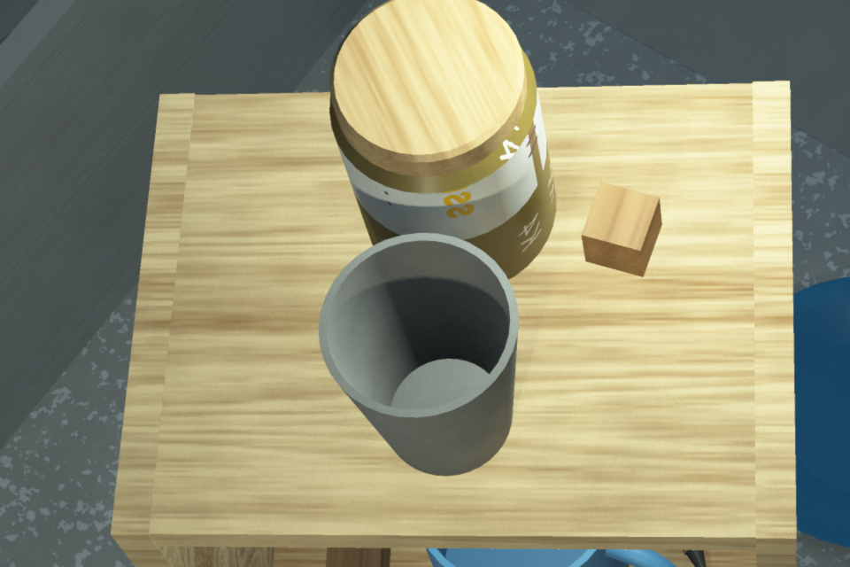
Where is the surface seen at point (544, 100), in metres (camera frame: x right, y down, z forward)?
(0.049, -0.074, 0.966)

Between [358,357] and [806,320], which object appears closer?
[358,357]

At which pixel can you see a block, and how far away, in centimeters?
[622, 229], 91.0 centimeters

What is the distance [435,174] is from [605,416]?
0.126m

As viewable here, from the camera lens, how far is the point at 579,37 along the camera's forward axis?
1.782 m

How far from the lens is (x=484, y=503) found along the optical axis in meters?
0.896

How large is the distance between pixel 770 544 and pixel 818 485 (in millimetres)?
736

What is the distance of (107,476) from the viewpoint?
1681mm

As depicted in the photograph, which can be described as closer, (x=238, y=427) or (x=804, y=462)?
(x=238, y=427)

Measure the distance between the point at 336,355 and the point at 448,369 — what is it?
0.083 meters

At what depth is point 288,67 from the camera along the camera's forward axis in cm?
176.9

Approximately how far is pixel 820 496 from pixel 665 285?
0.708 m

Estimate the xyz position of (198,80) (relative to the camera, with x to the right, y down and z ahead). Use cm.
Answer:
(-15.8, -14.2, 166.5)

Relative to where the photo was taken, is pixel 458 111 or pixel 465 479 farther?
pixel 465 479

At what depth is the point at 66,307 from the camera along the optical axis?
5.496ft

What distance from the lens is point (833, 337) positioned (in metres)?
1.646

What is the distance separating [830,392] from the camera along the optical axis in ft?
5.354

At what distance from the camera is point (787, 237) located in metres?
0.925
